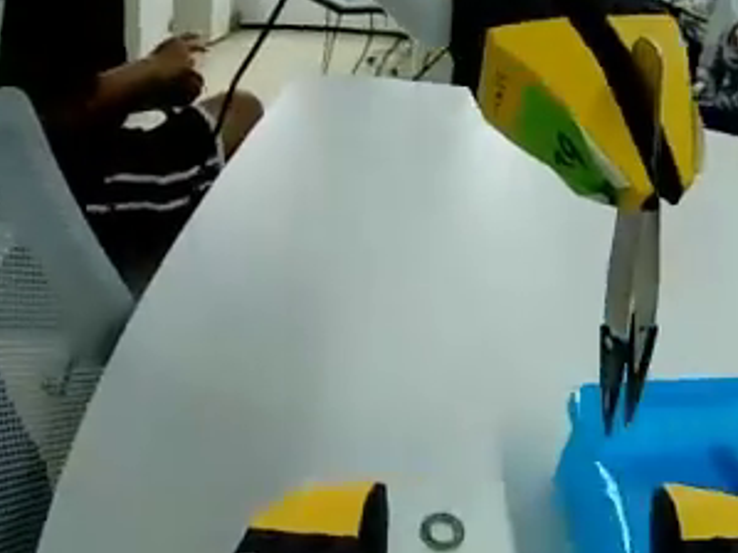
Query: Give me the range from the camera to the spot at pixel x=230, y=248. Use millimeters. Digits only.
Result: 374
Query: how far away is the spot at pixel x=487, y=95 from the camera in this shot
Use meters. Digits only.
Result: 0.116
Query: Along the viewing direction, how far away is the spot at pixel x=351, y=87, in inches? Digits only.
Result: 27.4
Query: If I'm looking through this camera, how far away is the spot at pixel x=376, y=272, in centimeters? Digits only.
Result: 35.8
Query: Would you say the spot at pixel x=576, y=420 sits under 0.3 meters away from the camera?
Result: Yes.
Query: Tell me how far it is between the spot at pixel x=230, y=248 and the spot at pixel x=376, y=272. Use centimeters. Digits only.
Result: 11.0
